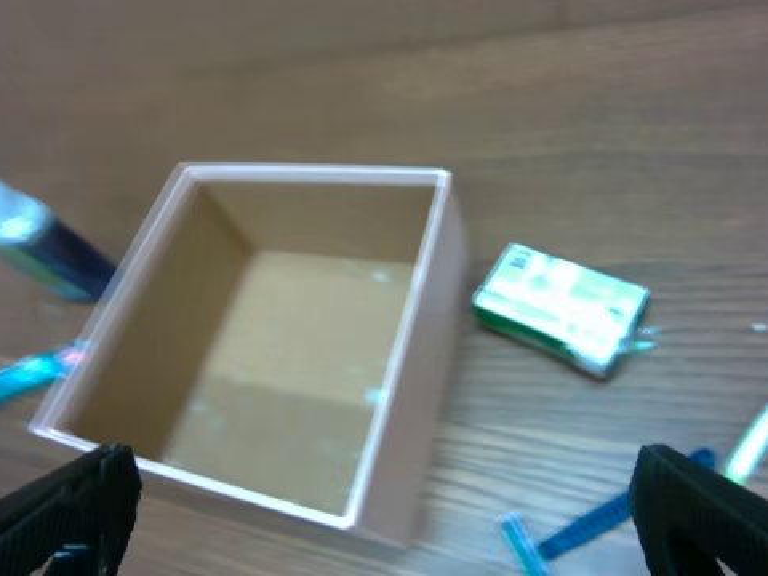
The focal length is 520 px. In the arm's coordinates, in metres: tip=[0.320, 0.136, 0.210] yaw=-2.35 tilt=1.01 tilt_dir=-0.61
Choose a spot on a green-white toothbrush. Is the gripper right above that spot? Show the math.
Green-white toothbrush: at (752, 440)
Where the gripper would land: (486, 561)
Gap right in the picture ≈ 0.144 m
Gap up in the picture ≈ 0.054 m
Picture right, in the arm's axes = (cos(yaw), sin(yaw)) = (cos(-2.35), sin(-2.35)) = (-0.703, -0.711)
Picture up, in the arm's axes = (-sin(yaw), cos(yaw)) = (0.711, -0.703)
Move = gap right × picture right + gap up × picture up = 0.144 × (-0.703, -0.711) + 0.054 × (0.711, -0.703) = (-0.063, -0.140) m
Target = tip + move = (0.320, 0.136) + (-0.063, -0.140) = (0.257, -0.004) m
Distance to move = √((-0.063)² + (-0.140)²) = 0.154 m
Lined up (within 0.02 m)? 0.154 ≥ 0.02, so no
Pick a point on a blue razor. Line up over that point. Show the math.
Blue razor: at (573, 528)
Where the gripper would land: (486, 561)
Gap right in the picture ≈ 0.047 m
Gap up in the picture ≈ 0.014 m
Picture right, in the arm's axes = (cos(yaw), sin(yaw)) = (cos(-2.35), sin(-2.35)) = (-0.703, -0.711)
Picture up, in the arm's axes = (-sin(yaw), cos(yaw)) = (0.711, -0.703)
Move = gap right × picture right + gap up × picture up = 0.047 × (-0.703, -0.711) + 0.014 × (0.711, -0.703) = (-0.023, -0.043) m
Target = tip + move = (0.320, 0.136) + (-0.023, -0.043) = (0.297, 0.093) m
Distance to move = √((-0.023)² + (-0.043)²) = 0.049 m
Lined up before the move (within 0.02 m)? 0.049 ≥ 0.02, so no
